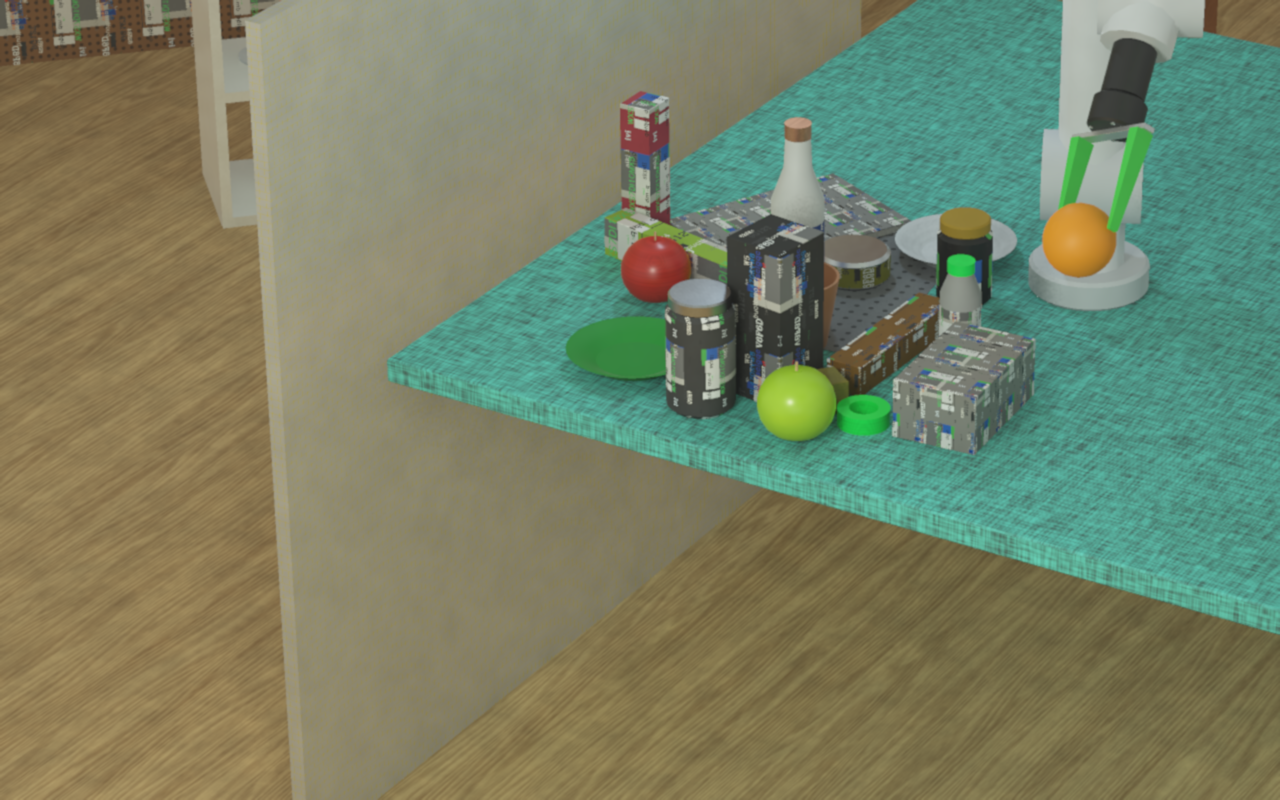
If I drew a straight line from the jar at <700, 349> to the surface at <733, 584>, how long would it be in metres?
approx. 1.17 m

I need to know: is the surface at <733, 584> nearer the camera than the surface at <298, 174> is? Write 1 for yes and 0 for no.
0

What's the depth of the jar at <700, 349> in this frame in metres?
approx. 4.57 m

